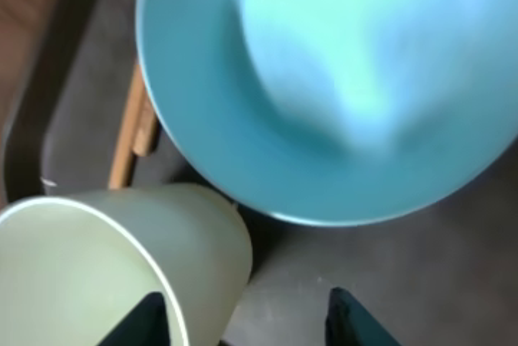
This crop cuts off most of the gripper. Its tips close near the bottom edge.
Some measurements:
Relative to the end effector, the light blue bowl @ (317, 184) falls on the right.
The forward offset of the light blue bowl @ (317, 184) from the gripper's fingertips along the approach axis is 67 mm.
